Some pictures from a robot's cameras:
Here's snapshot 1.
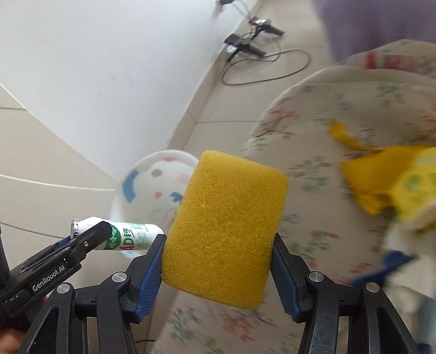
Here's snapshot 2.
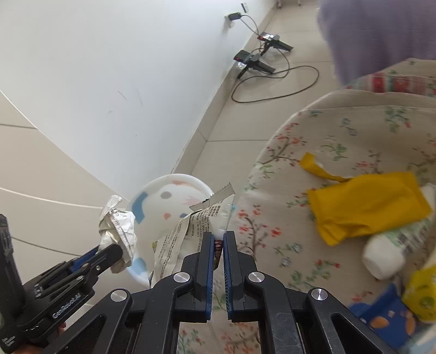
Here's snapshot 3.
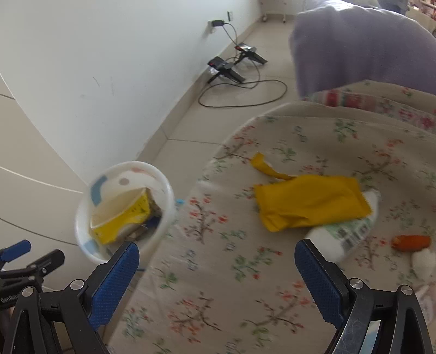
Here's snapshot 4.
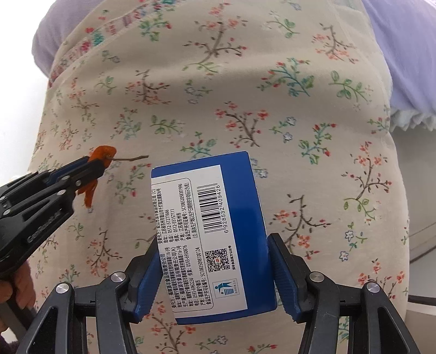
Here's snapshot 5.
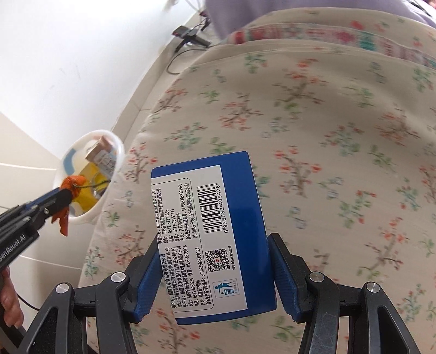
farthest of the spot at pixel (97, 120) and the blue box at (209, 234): spot at pixel (97, 120)
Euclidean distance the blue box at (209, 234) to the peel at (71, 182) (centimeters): 18
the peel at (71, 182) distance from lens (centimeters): 17
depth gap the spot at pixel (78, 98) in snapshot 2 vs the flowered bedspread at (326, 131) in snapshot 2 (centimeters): 17
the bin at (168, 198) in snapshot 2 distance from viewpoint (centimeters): 37
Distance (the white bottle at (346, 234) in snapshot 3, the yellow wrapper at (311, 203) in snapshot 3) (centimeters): 5
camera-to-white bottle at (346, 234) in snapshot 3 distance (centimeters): 17
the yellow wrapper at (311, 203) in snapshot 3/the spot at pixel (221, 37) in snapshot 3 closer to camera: yellow wrapper at (311, 203) in snapshot 3
